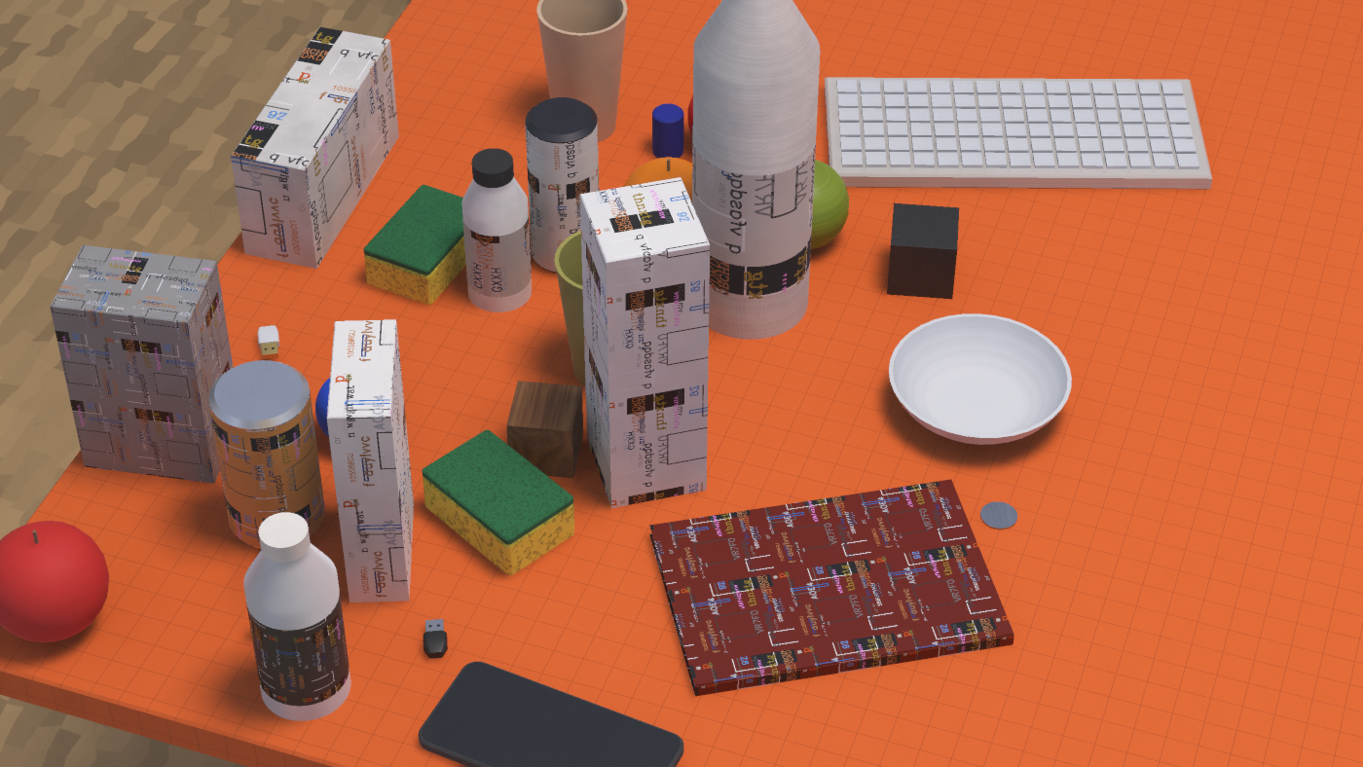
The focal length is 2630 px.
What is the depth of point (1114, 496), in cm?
183.2
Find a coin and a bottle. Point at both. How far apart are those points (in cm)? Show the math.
Coin: pixel (999, 515), depth ≈ 181.6 cm
Bottle: pixel (497, 235), depth ≈ 191.9 cm
Offset across the image ≈ 40.7 cm
Depth offset = 191.9 - 181.6 = 10.3 cm
Total distance = √(offset across the image² + depth offset²) = √(40.7² + 10.3²) = 42.0 cm
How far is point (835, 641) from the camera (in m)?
1.720
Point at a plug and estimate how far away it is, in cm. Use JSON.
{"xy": [435, 639], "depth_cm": 172.2}
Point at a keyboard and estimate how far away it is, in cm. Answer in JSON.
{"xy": [1015, 133], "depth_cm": 210.4}
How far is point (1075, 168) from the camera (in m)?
2.077
